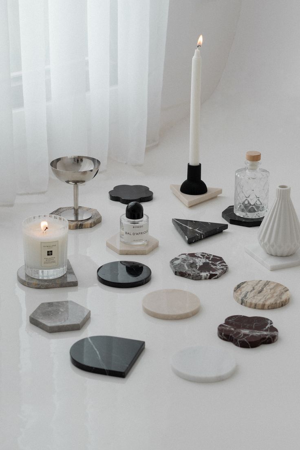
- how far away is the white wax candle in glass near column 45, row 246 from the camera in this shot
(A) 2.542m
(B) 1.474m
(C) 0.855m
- B
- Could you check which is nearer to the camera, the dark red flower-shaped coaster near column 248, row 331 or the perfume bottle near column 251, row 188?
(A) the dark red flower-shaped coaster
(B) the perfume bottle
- A
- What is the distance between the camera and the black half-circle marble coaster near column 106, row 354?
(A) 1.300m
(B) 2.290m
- A
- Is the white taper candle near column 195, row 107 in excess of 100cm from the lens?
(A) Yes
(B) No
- A
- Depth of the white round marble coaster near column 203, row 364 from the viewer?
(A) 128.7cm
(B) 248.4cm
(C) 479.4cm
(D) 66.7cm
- A
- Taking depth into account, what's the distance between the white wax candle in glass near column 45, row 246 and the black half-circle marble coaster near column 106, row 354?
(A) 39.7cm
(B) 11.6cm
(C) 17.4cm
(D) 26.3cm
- D
